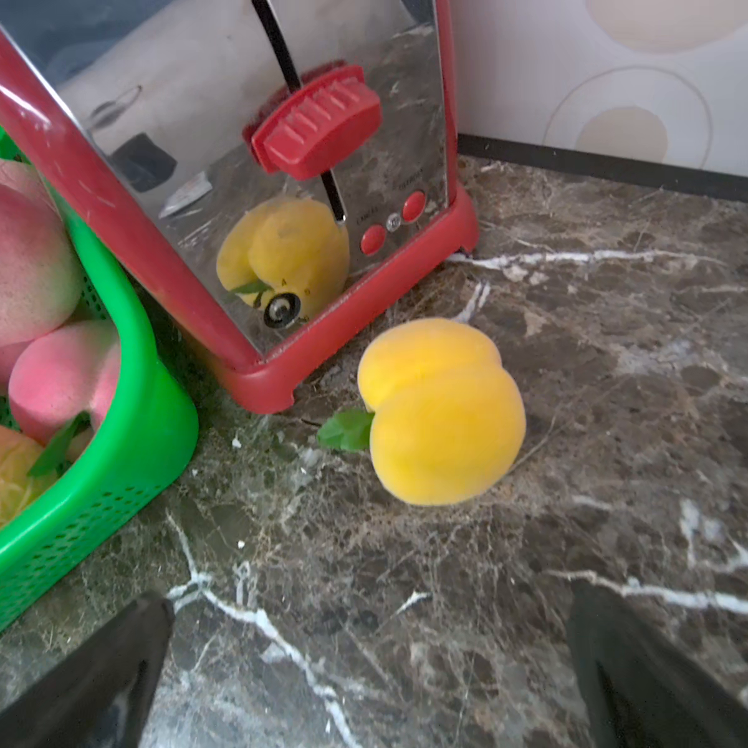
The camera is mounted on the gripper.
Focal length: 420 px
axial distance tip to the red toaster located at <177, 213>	4 inches
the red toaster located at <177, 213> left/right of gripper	left
